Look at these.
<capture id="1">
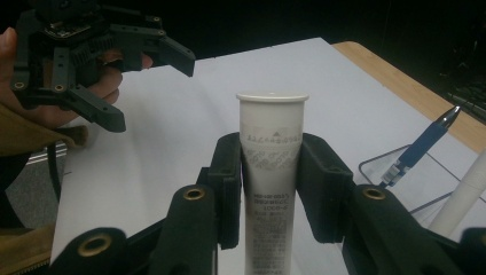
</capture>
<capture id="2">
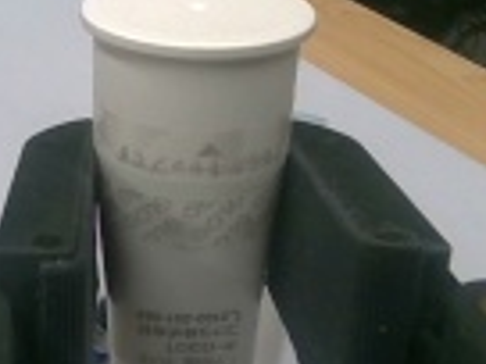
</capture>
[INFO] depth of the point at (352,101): 41.0 centimetres
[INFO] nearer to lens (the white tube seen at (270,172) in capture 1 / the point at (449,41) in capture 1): the white tube seen at (270,172) in capture 1
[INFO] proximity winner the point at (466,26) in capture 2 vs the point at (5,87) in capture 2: the point at (5,87) in capture 2
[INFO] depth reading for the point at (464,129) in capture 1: 38.7 centimetres
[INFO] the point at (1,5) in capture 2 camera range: 45.3 centimetres
